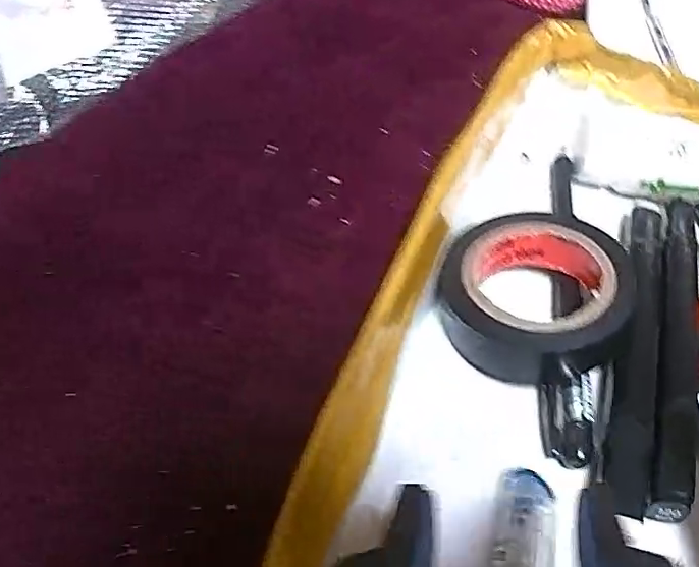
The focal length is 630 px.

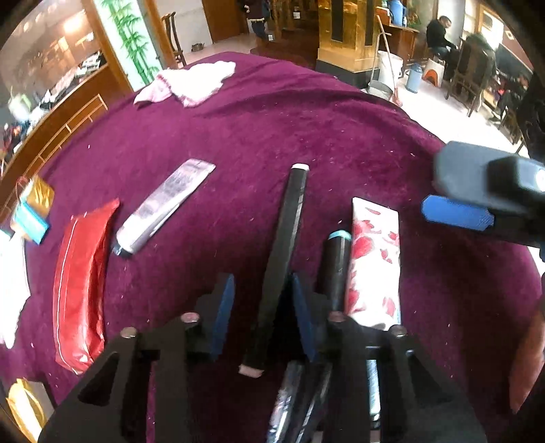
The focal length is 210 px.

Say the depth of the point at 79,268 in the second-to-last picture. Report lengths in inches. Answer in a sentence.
From where the picture was taken, the point at 79,268 in the second-to-last picture is about 7.7 inches away.

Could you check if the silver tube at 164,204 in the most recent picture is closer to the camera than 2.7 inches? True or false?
false

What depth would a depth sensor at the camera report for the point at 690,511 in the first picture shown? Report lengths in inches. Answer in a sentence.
The point at 690,511 in the first picture shown sits 5.8 inches from the camera.

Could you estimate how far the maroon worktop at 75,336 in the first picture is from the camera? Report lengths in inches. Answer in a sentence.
The distance between the lens and the maroon worktop at 75,336 in the first picture is 7.1 inches.

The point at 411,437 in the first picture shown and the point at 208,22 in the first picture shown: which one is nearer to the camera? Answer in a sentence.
Of the point at 411,437 in the first picture shown and the point at 208,22 in the first picture shown, the camera is closer to the point at 411,437 in the first picture shown.

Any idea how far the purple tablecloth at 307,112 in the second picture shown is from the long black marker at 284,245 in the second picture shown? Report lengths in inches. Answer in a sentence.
Between the purple tablecloth at 307,112 in the second picture shown and the long black marker at 284,245 in the second picture shown, the distance is 6.6 inches.

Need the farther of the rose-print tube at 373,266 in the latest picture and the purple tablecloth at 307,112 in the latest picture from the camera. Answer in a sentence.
Measured from the camera, the farther of the rose-print tube at 373,266 in the latest picture and the purple tablecloth at 307,112 in the latest picture is the purple tablecloth.

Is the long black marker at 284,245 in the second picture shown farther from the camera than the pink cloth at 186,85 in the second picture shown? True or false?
false

